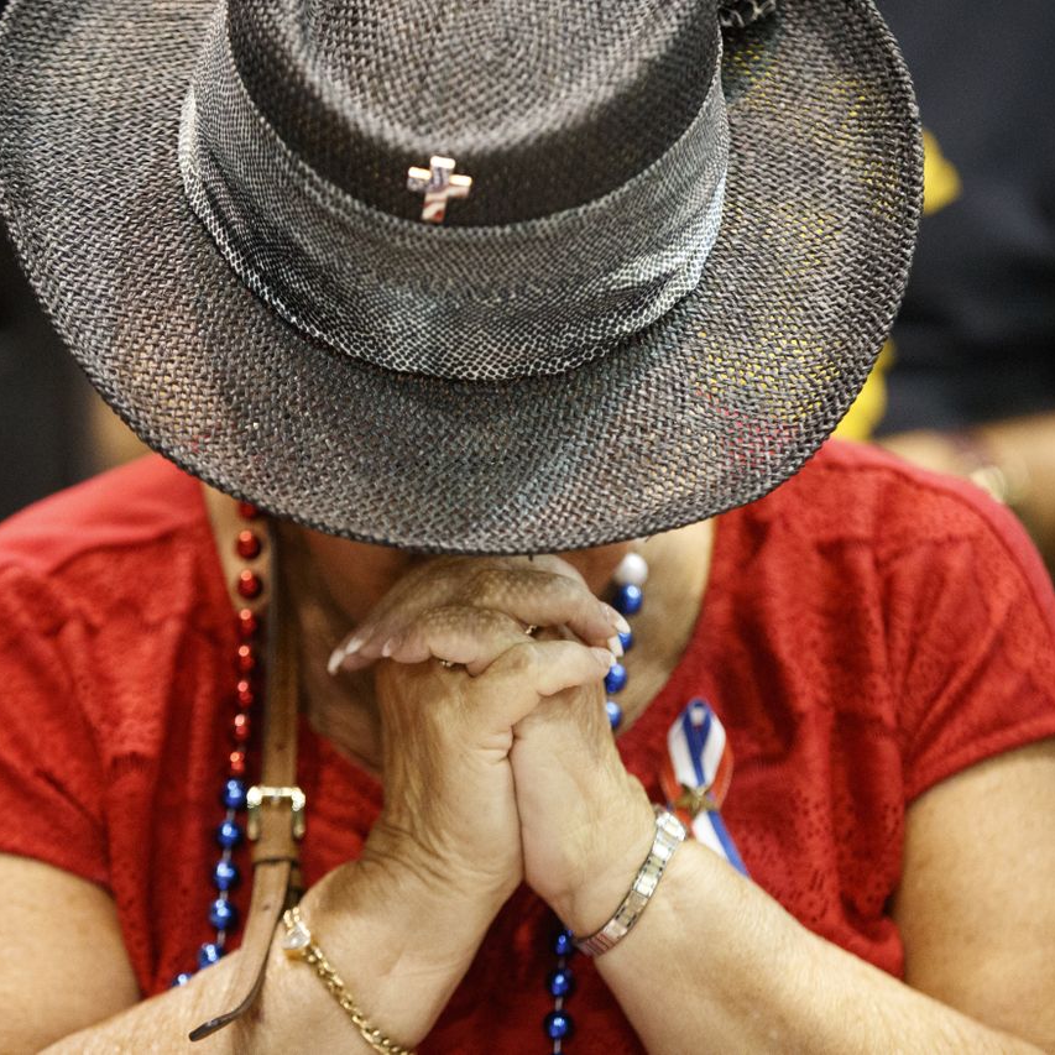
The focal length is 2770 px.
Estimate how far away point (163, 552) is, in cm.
106.8
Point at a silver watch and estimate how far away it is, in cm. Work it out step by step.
Location: (640, 886)
Endpoints: (596, 955), (678, 819)
Size in the image = √((678 − 596)² + (955 − 819)²) = 159 px
Physical size ≈ 5.6 cm
Depth = focal length × physical size ÷ size in the image = 2770 × 5.6 ÷ 159 = 97.6 cm
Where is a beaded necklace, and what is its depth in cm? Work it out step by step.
Location: (244, 731)
Endpoints: (235, 711), (572, 935)
Size in the image = √((572 − 235)² + (935 − 711)²) = 405 px
Physical size ≈ 15.2 cm
Depth = focal length × physical size ÷ size in the image = 2770 × 15.2 ÷ 405 = 104.0 cm
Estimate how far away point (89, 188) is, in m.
0.93
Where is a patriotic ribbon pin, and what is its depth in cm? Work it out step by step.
Location: (700, 778)
Endpoints: (689, 700), (740, 872)
Size in the image = √((740 − 689)² + (872 − 700)²) = 179 px
Physical size ≈ 6.6 cm
Depth = focal length × physical size ÷ size in the image = 2770 × 6.6 ÷ 179 = 102.1 cm
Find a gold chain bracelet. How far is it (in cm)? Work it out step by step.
Location: (332, 981)
Endpoints: (282, 913), (390, 1054)
Size in the image = √((390 − 282)² + (1054 − 913)²) = 178 px
Physical size ≈ 6.2 cm
Depth = focal length × physical size ÷ size in the image = 2770 × 6.2 ÷ 178 = 96.5 cm
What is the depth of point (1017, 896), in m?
1.01
